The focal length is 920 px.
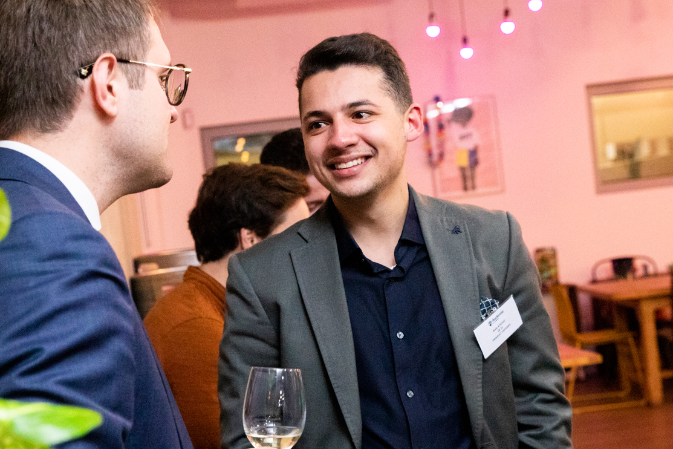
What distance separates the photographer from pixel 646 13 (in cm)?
898

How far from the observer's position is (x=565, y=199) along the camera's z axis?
8.91m

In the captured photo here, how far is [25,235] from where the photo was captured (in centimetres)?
96

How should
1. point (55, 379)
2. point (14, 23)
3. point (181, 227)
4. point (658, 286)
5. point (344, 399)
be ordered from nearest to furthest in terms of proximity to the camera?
1. point (55, 379)
2. point (14, 23)
3. point (344, 399)
4. point (658, 286)
5. point (181, 227)

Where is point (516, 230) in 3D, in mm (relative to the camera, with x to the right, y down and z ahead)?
(396, 14, 2029)

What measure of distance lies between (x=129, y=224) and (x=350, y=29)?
424cm

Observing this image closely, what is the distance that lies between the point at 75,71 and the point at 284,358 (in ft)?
2.69

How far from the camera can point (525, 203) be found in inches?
350

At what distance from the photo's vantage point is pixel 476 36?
8957 mm

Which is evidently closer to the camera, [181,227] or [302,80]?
[302,80]

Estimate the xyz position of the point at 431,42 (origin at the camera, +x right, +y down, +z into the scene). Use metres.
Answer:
(0.90, -1.72, 8.88)

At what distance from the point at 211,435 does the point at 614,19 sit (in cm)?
767

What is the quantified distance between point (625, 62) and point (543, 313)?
7.56m

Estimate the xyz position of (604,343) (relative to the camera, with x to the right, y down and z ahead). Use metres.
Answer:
(2.44, 1.08, 8.30)

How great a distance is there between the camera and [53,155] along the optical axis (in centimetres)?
119

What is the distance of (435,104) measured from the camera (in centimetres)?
881

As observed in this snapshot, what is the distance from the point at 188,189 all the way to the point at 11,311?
7.85 metres

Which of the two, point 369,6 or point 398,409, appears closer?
point 398,409

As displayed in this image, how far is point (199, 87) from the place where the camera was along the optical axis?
8738mm

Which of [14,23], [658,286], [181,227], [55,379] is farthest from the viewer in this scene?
[181,227]

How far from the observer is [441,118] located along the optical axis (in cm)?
881

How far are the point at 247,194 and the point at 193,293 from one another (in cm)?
36

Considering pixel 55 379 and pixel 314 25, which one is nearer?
pixel 55 379
